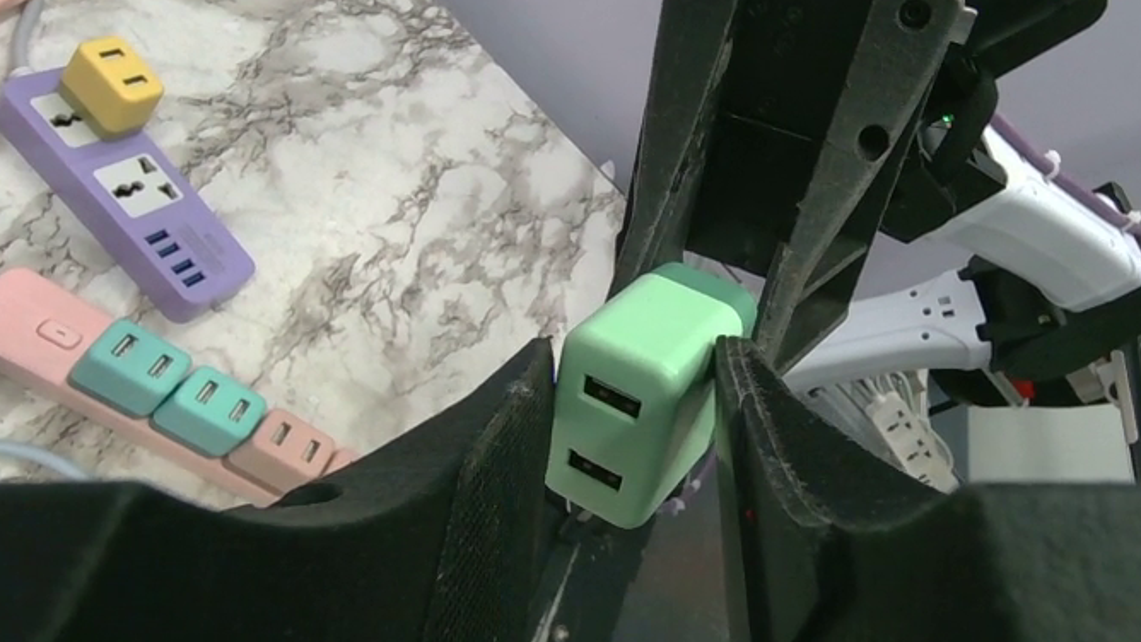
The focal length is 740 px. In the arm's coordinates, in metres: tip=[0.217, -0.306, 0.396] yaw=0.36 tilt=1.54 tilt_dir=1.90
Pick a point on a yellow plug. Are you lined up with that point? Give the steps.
Yellow plug: pixel (108, 79)
Spot straight below the gripper: (635, 352)
Error right in the image ≈ -0.118 m
Error up in the image ≈ 0.248 m
Image right, in the arm's axes = (cos(yaw), sin(yaw)) = (cos(0.36), sin(0.36)) = (0.936, 0.352)
Image up, in the arm's axes = (-sin(yaw), cos(yaw)) = (-0.352, 0.936)
Move = error right × image right + error up × image up = -0.118 × (0.936, 0.352) + 0.248 × (-0.352, 0.936) = (-0.198, 0.191) m
Goal = tip + move = (0.217, -0.306) + (-0.198, 0.191) = (0.019, -0.115) m
Distance to move = √((-0.198)² + 0.191²) = 0.275 m
Lined up (within 0.02 m)? 0.275 ≥ 0.02, so no
